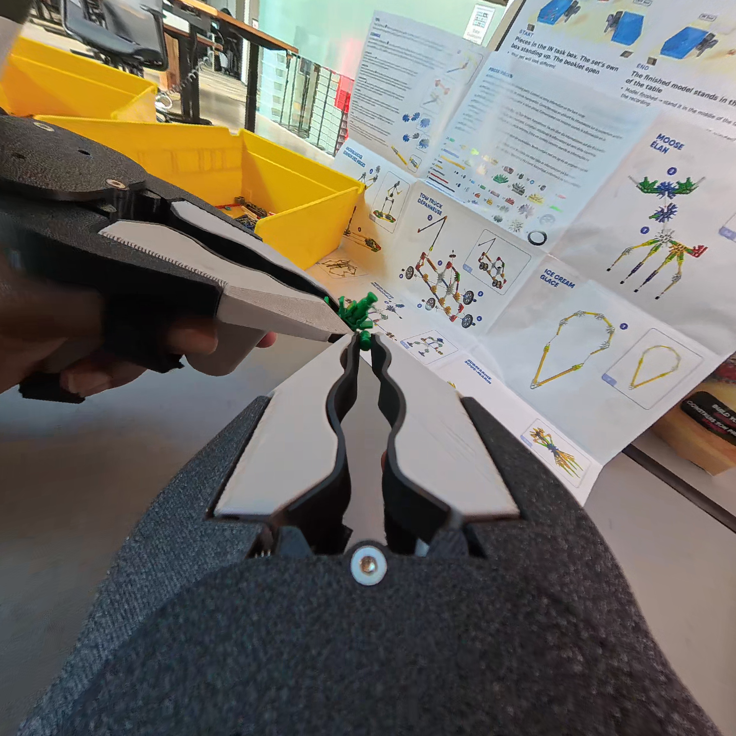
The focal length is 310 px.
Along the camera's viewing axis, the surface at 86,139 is 136 mm out.
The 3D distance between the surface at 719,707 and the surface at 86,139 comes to 466 mm.
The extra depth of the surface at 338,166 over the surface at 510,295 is 130 mm.
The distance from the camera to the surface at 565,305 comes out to 341 mm.
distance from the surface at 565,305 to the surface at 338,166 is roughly 402 mm
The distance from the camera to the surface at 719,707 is 192 mm.
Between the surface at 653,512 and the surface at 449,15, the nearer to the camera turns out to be the surface at 653,512.
